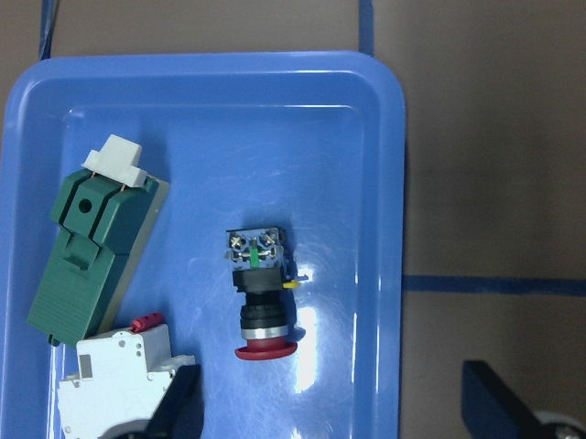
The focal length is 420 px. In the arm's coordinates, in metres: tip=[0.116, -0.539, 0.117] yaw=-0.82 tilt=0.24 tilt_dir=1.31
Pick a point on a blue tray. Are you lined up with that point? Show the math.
Blue tray: at (385, 182)
Going straight down, the gripper lands at: (340, 325)
Offset right in the picture ≈ 0.030 m
Offset up in the picture ≈ 0.087 m
Picture right, in the arm's axes = (cos(yaw), sin(yaw)) = (cos(-0.82), sin(-0.82)) = (0.682, -0.731)
Picture up, in the arm's axes = (-sin(yaw), cos(yaw)) = (0.731, 0.682)
Move = offset right × picture right + offset up × picture up = 0.030 × (0.682, -0.731) + 0.087 × (0.731, 0.682) = (0.084, 0.037) m
Target = tip + move = (0.116, -0.539) + (0.084, 0.037) = (0.200, -0.502) m
Distance to move = √(0.084² + 0.037²) = 0.092 m
Lined up (within 0.02 m)? 0.092 ≥ 0.02, so no
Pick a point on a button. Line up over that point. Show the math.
Button: at (258, 294)
Going straight down, the gripper lands at: (340, 325)
Offset right in the picture ≈ -0.047 m
Offset up in the picture ≈ 0.022 m
Picture right, in the arm's axes = (cos(yaw), sin(yaw)) = (cos(-0.82), sin(-0.82)) = (0.682, -0.731)
Picture up, in the arm's axes = (-sin(yaw), cos(yaw)) = (0.731, 0.682)
Move = offset right × picture right + offset up × picture up = -0.047 × (0.682, -0.731) + 0.022 × (0.731, 0.682) = (-0.016, 0.049) m
Target = tip + move = (0.116, -0.539) + (-0.016, 0.049) = (0.100, -0.490) m
Distance to move = √((-0.016)² + 0.049²) = 0.052 m
Lined up already (within 0.02 m)? 0.052 ≥ 0.02, so no
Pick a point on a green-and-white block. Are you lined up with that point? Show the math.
Green-and-white block: at (92, 246)
Going straight down, the gripper lands at: (340, 325)
Offset right in the picture ≈ -0.153 m
Offset up in the picture ≈ 0.053 m
Picture right, in the arm's axes = (cos(yaw), sin(yaw)) = (cos(-0.82), sin(-0.82)) = (0.682, -0.731)
Picture up, in the arm's axes = (-sin(yaw), cos(yaw)) = (0.731, 0.682)
Move = offset right × picture right + offset up × picture up = -0.153 × (0.682, -0.731) + 0.053 × (0.731, 0.682) = (-0.066, 0.148) m
Target = tip + move = (0.116, -0.539) + (-0.066, 0.148) = (0.050, -0.391) m
Distance to move = √((-0.066)² + 0.148²) = 0.162 m
Lined up (within 0.02 m)? 0.162 ≥ 0.02, so no
